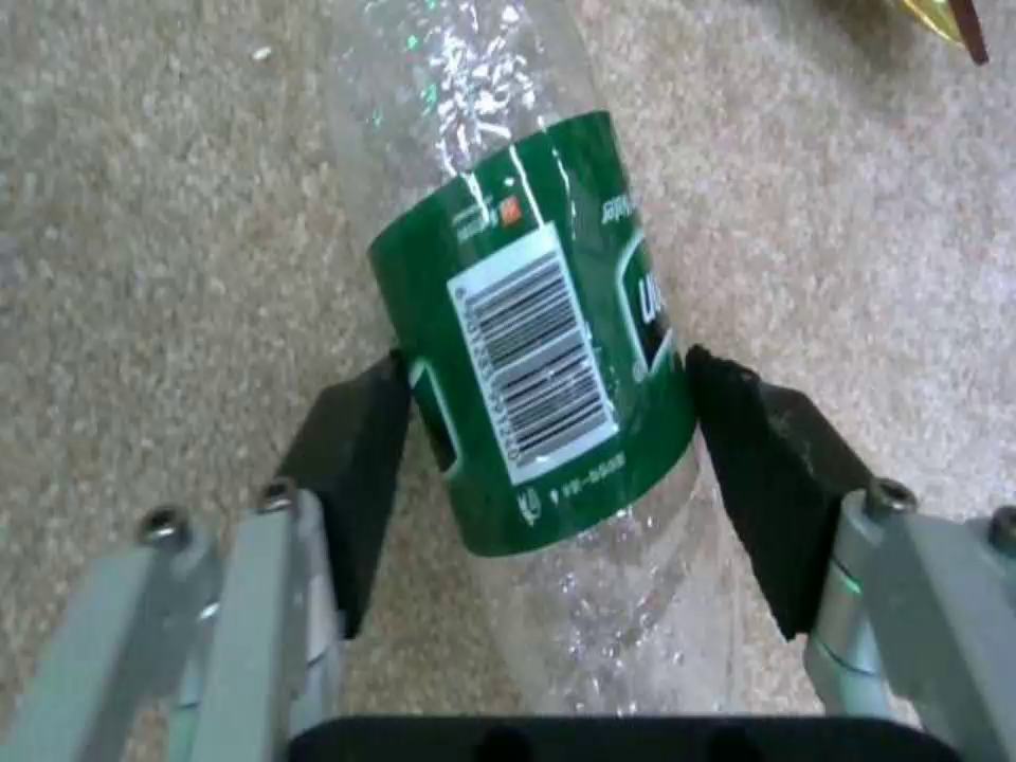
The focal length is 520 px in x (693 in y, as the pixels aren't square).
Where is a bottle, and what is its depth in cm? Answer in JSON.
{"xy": [492, 213], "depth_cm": 10.8}
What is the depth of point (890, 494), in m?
0.08
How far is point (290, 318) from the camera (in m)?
0.13
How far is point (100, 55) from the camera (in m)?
0.12
